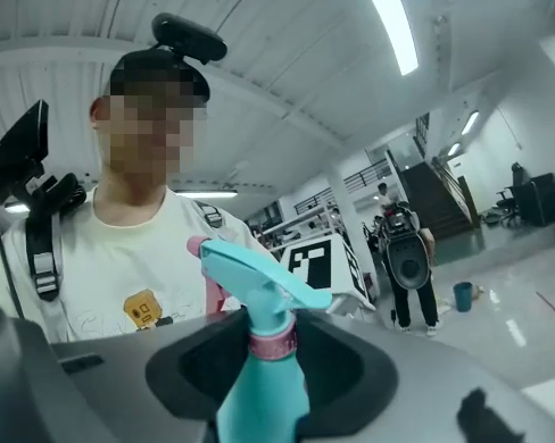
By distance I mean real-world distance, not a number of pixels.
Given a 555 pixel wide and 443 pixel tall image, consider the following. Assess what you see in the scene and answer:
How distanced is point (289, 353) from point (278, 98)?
222.5 centimetres

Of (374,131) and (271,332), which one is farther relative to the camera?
(374,131)

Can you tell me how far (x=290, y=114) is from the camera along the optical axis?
1.852 metres

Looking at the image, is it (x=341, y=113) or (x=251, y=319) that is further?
(x=341, y=113)

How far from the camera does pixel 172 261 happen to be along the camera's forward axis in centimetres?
22.1

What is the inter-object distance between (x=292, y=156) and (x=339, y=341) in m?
3.118

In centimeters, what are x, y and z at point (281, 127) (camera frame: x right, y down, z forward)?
(5.9, -128.1, 218.4)

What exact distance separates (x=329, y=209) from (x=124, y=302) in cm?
286.7

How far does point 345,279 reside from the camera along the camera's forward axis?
138 mm

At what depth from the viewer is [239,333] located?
87 millimetres

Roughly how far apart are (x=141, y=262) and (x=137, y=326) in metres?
0.085

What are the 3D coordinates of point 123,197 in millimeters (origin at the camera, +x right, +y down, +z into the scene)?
(-220, -37, 194)

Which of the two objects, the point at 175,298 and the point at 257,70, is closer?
the point at 175,298

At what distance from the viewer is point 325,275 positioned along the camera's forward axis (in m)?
0.151

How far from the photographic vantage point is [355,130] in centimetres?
261.9

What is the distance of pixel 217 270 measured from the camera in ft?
0.329

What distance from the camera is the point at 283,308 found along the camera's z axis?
89 mm

